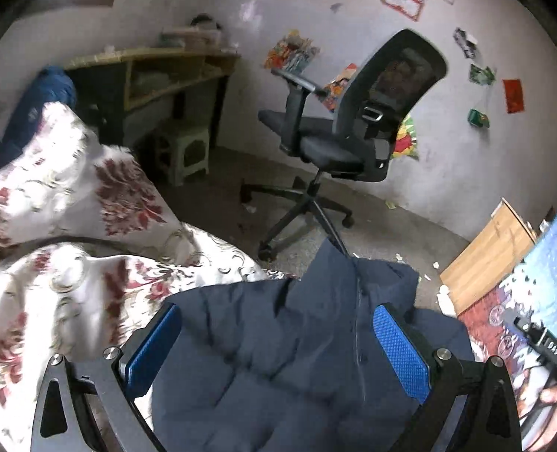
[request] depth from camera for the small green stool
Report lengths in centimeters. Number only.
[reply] 105.2
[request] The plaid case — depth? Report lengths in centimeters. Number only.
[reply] not in the image
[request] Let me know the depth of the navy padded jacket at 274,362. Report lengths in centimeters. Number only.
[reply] 19.5
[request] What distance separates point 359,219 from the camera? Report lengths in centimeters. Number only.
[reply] 141.0
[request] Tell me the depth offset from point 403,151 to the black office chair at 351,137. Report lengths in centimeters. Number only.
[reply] -82.5
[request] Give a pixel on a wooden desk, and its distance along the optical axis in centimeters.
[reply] 155,73, 47.1 cm
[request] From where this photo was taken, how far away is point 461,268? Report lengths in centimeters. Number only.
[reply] 108.9
